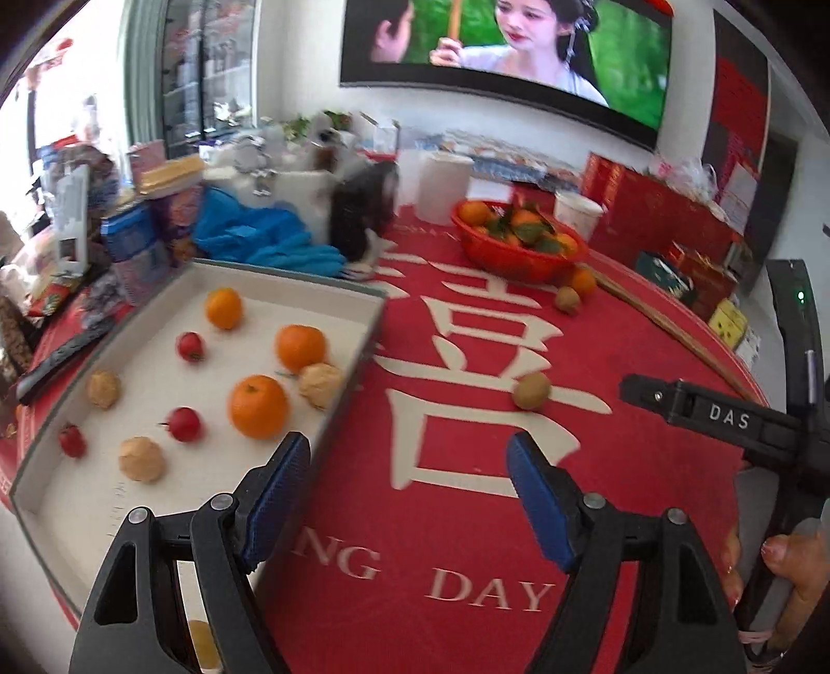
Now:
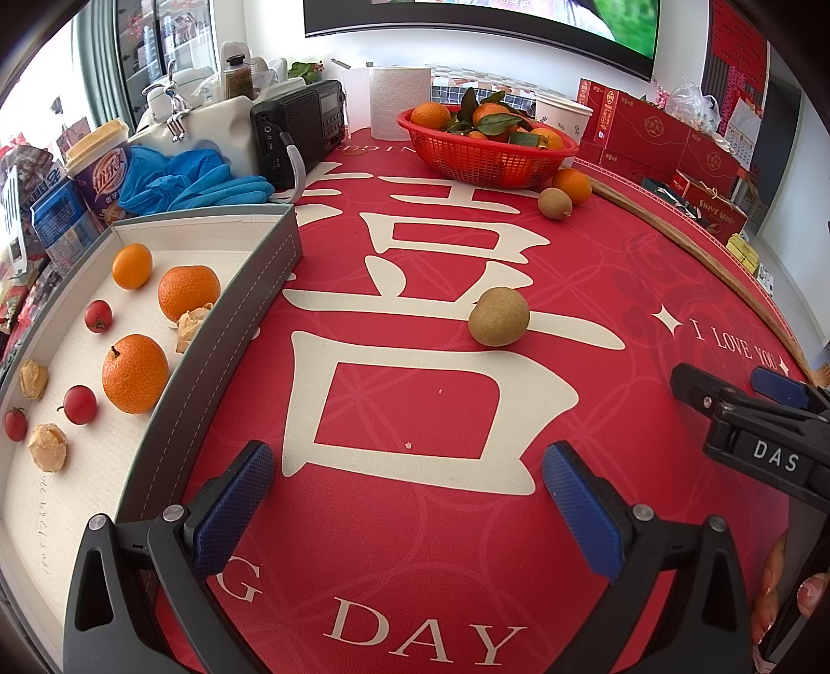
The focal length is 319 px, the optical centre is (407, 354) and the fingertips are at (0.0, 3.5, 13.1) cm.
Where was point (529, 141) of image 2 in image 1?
[553, 248]
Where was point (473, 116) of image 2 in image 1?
[512, 221]
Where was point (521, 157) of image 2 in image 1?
[546, 263]
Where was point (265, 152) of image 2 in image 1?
[338, 224]
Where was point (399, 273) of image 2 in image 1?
[459, 352]
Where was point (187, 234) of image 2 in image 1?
[283, 291]
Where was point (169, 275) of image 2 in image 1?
[290, 331]
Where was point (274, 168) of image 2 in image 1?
[346, 241]
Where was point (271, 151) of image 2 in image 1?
[347, 227]
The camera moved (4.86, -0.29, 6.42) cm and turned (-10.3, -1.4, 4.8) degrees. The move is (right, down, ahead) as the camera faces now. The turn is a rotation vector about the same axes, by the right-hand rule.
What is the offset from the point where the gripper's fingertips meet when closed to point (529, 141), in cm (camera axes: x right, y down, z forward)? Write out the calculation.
In image 1: (553, 248)
Lens distortion: too large to triangulate
Depth by eye ~ 20.3 cm
Right of the camera ~ 9.9 cm
Down from the camera ~ -17.3 cm
Offset = (right, down, depth) - fingertips = (9.9, -17.3, 20.3) - (0.0, 3.5, 13.1) = (9.9, -20.8, 7.2) cm
Between the fingers? no
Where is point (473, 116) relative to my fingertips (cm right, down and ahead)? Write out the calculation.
In image 1: (512, 221)
Lens distortion: too large to triangulate
Depth by eye ~ 20.9 cm
Right of the camera ~ 5.6 cm
Down from the camera ~ -20.0 cm
Offset = (right, down, depth) - fingertips = (5.6, -20.0, 20.9) - (0.0, 3.5, 13.1) = (5.6, -23.5, 7.8) cm
Between the fingers? no
